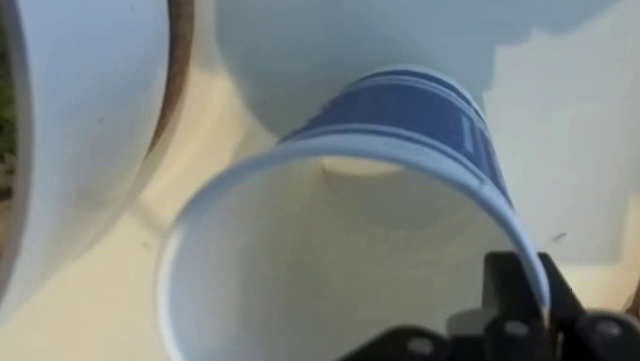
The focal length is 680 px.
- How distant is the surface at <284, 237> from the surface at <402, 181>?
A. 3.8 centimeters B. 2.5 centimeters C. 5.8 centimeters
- C
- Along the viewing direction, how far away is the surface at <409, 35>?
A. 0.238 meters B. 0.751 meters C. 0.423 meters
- A
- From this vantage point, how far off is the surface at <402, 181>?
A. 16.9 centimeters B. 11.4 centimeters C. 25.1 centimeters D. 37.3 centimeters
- C
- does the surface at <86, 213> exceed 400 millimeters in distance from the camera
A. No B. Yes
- A
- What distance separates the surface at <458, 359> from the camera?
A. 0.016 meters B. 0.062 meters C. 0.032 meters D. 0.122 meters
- D
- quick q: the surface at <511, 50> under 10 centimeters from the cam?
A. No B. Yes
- A
